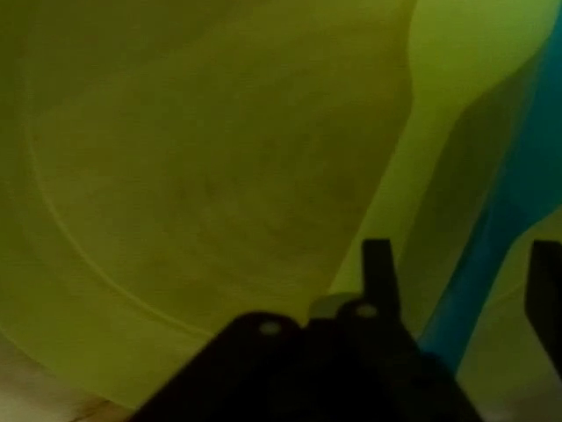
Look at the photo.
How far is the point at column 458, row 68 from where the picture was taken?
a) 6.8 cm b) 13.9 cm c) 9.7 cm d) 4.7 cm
b

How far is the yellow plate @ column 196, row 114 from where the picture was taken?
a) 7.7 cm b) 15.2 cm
b

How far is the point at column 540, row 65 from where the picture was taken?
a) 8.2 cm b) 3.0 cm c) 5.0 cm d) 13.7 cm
d

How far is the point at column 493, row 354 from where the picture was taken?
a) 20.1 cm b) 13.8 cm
a

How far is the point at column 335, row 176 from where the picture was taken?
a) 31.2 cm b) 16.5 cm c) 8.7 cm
b

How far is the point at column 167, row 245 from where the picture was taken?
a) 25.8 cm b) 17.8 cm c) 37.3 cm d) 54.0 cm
b

